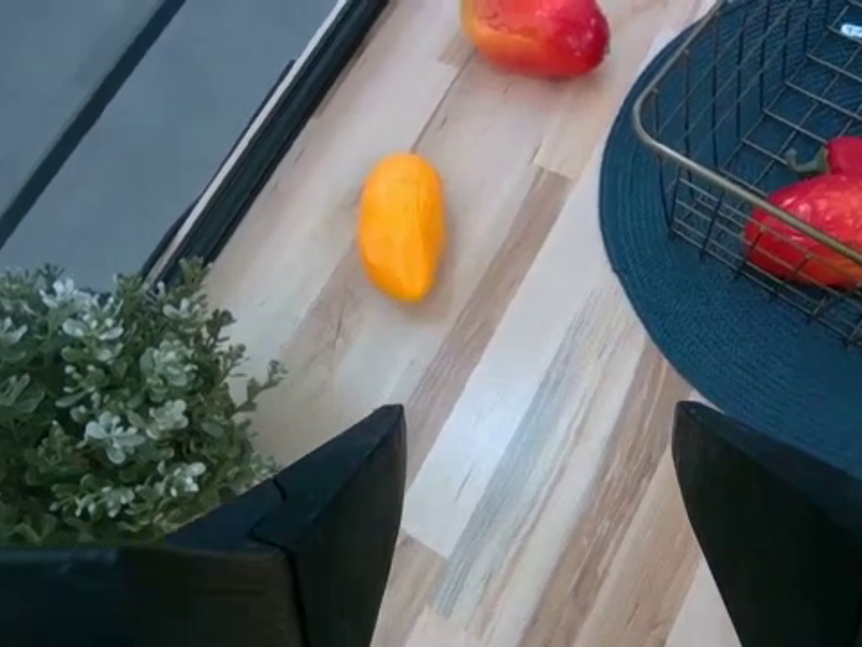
The up/down offset of the bushy potted plant at pixel (x=78, y=439) from the tool axis, in the gripper's frame, is 65 millimeters down.
Relative to the jaws, the side-to-side position of the bushy potted plant at pixel (x=78, y=439) is 174 millimeters left.
The z-distance from the camera to the bushy potted plant at pixel (x=78, y=439) is 231 millimeters.
